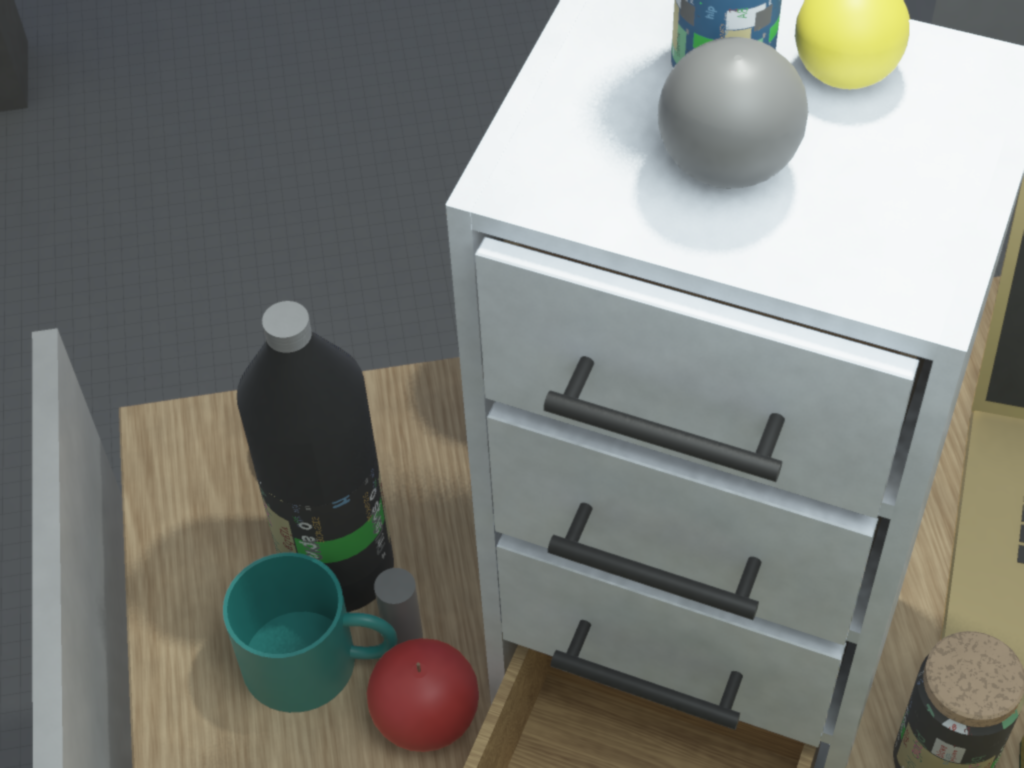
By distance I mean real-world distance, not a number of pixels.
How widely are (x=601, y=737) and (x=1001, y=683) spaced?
29.0 cm

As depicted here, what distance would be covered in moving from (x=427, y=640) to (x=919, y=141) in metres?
0.570

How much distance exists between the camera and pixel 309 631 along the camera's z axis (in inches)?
53.03

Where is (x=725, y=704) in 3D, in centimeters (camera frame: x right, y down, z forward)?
(13.0, 19.5, 106.9)

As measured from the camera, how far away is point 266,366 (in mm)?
1156

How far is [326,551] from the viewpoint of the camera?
128.5 cm

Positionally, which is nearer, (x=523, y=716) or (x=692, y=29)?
(x=692, y=29)

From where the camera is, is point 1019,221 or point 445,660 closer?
point 445,660

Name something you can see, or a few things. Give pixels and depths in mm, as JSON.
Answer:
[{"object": "mug", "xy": [290, 621], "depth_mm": 1353}, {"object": "bottle", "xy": [316, 452], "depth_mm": 1184}]

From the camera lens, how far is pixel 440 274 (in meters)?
2.653

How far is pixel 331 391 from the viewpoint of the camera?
1168 mm

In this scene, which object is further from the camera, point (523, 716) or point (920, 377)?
point (523, 716)

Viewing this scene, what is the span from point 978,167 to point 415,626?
0.615 metres

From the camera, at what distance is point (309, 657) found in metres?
1.252

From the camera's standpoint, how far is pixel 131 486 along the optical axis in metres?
1.436

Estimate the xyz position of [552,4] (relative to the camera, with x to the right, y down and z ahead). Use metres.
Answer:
(0.069, -0.648, 3.002)

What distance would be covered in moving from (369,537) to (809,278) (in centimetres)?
56.3

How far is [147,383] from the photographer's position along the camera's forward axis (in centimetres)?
254.8
